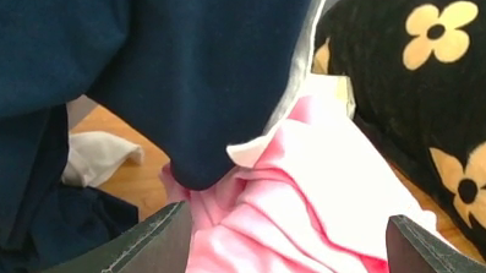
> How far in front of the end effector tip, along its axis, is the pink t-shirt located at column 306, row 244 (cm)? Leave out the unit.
5.5
